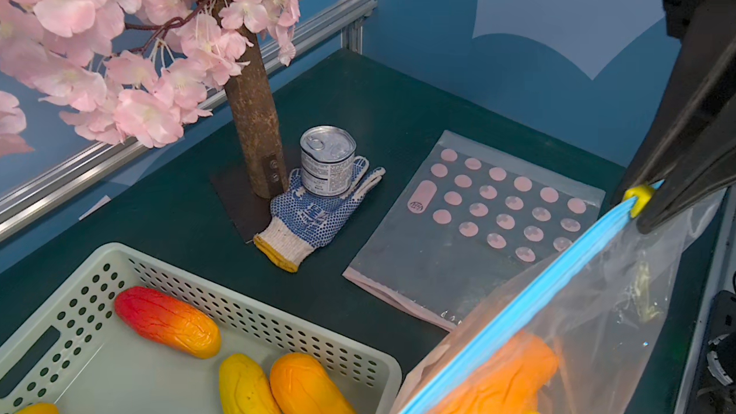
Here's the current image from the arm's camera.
Would a 5 centimeters slot accommodate the can widthwise? Reply YES or NO.
NO
So how far away from us is the can in this picture? Give it in centimetres.
52.3 centimeters or so.
The blue-dotted glove — depth? Give it in centimetres.
About 52.2 centimeters from the camera.
how far is the can at (x=325, y=141) from the blue-dotted glove at (x=310, y=217) in real life
Give it in centimetres.
About 9.7 centimeters.
